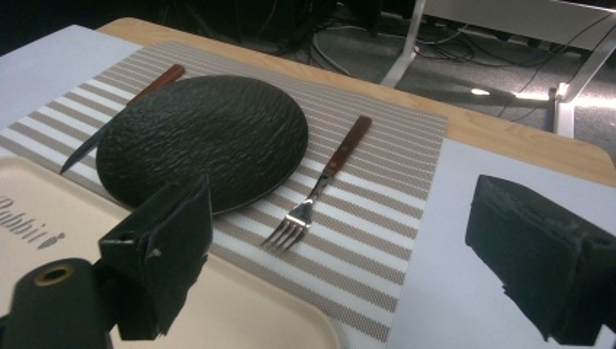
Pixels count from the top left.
**Question:** distance from camera to point [468, 303], in m?
**Answer:** From where the picture was taken, point [468, 303] is about 0.239m away.

**Question:** What's the camera's distance to point [41, 63], in m?
**Answer:** In camera coordinates, point [41, 63] has a depth of 0.446m.

**Question:** How far into the scene is point [207, 90], counting from the camera, in m?
**Answer:** Measured from the camera, point [207, 90] is 0.379m away.

**Question:** Find the distance between point [48, 134] and the camera. Measure in m.
**Answer:** The distance between the camera and point [48, 134] comes out to 0.350m.

**Question:** Estimate how far from the lens point [179, 326] is. Measure in m.
**Answer:** Point [179, 326] is at a depth of 0.221m.

**Question:** Point [18, 85] — depth, in m?
**Answer:** The picture puts point [18, 85] at a depth of 0.410m.

**Question:** please estimate depth for point [536, 154]
Measure in m.
**Answer:** Point [536, 154] has a depth from the camera of 0.373m.

**Question:** Straight-line distance, point [18, 85] to point [207, 90], in m?
**Answer:** Between point [18, 85] and point [207, 90], the distance is 0.260m.

